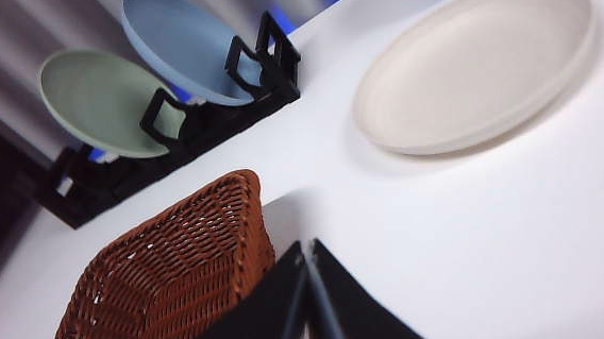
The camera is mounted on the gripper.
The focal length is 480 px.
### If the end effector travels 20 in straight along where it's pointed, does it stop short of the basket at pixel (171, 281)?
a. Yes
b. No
b.

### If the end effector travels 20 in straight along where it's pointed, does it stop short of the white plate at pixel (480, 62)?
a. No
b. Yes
a.

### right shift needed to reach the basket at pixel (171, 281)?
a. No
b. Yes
a.

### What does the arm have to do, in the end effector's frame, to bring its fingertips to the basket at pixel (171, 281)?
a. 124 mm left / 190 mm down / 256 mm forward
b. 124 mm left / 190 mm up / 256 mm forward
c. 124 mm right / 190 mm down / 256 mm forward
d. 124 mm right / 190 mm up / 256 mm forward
a.

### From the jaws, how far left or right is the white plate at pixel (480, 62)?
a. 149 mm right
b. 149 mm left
a.

